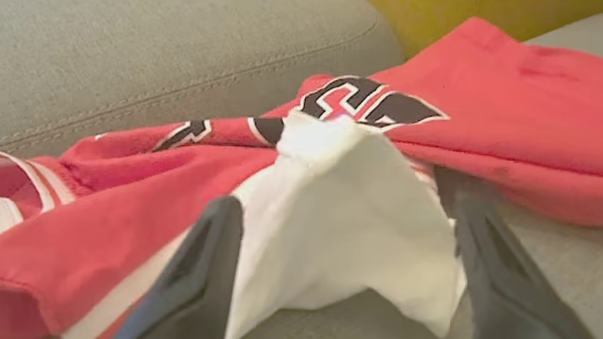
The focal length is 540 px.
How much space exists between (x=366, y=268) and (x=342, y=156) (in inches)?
1.70

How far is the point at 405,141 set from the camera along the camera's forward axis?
21.8 cm

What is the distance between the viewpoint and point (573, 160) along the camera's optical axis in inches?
7.87

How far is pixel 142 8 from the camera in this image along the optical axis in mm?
448

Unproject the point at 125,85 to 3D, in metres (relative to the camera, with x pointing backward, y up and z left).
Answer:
(-0.387, 0.059, 0.122)

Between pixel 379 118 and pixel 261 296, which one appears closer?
pixel 261 296

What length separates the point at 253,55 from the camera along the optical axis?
43.7 cm

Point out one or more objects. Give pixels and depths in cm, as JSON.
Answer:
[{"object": "red garment", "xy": [576, 142], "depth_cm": 20.1}]

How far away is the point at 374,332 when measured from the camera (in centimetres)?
17.3

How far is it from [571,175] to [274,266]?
0.398 ft

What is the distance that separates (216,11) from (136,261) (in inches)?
12.79

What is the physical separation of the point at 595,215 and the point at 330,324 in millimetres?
112

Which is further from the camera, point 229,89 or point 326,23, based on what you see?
point 326,23

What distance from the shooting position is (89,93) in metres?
0.376

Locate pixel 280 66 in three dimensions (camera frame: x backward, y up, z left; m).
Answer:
(-0.445, 0.085, 0.017)

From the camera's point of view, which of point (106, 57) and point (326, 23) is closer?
point (106, 57)

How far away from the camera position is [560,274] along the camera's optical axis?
0.186m

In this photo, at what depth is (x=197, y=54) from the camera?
420 mm
